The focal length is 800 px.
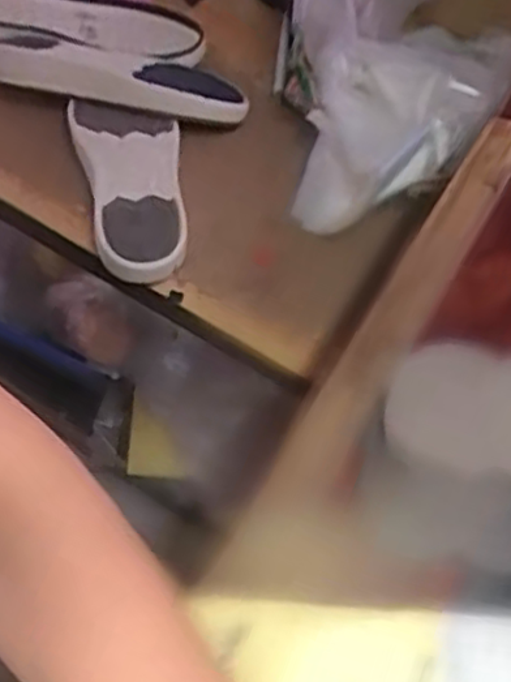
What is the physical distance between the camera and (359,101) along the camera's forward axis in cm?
90.2

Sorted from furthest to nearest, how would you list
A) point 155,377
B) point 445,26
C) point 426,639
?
point 155,377 → point 445,26 → point 426,639

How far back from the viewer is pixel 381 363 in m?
0.506

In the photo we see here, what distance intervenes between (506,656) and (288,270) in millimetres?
482

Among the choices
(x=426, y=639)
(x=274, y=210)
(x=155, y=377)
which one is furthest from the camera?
(x=155, y=377)

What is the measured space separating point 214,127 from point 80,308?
0.355 m

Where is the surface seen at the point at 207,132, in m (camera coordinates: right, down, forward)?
(-0.053, -0.219, 0.898)

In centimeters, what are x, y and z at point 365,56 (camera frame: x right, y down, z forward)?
(11.1, -28.6, 87.7)

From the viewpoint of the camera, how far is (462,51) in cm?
94.8

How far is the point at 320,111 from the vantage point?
85.8cm

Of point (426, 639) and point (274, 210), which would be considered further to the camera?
point (274, 210)

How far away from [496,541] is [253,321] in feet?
1.096

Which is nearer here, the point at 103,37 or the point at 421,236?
the point at 421,236

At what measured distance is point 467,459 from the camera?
46.7 centimetres

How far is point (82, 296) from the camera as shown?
1.124 m

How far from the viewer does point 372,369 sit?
505 millimetres

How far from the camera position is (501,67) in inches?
38.43

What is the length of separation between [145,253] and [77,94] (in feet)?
0.784

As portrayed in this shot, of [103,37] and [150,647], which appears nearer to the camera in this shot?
[150,647]

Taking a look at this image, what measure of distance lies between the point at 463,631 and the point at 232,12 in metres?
0.867

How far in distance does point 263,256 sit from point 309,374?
137 mm

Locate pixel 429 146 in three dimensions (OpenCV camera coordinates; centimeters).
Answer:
(16.2, -17.8, 79.7)

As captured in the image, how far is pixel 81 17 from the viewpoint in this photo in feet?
3.268
